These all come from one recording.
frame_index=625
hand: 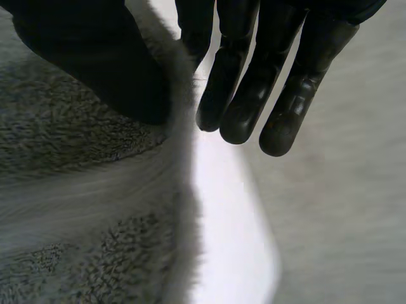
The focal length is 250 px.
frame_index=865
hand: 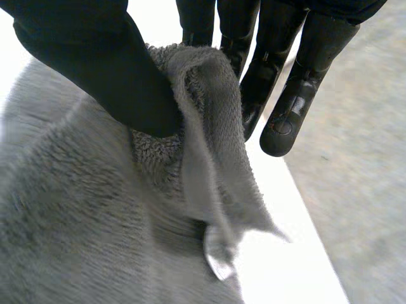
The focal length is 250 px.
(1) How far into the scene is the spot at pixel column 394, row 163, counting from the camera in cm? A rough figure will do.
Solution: 56 centimetres.
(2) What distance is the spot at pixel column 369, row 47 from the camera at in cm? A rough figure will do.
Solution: 69 centimetres.
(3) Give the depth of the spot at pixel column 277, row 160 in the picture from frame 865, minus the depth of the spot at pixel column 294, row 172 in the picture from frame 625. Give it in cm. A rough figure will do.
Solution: 10 centimetres.
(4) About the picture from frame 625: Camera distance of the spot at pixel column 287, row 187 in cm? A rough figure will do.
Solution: 59 centimetres.
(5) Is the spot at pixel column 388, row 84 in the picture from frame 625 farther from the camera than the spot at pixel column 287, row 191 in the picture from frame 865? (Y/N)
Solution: N.
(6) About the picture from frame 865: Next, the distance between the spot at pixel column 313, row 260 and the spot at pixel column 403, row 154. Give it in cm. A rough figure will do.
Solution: 32 centimetres.
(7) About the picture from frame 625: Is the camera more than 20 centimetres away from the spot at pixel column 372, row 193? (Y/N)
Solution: Y.
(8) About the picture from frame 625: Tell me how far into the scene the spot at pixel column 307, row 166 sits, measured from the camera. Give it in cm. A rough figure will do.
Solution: 56 centimetres.
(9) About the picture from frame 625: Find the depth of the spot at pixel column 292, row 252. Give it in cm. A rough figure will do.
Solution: 61 centimetres.
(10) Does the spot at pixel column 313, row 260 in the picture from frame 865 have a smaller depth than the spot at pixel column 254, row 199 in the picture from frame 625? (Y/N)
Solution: Y.
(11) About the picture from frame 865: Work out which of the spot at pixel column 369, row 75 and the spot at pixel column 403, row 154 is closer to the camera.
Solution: The spot at pixel column 403, row 154.
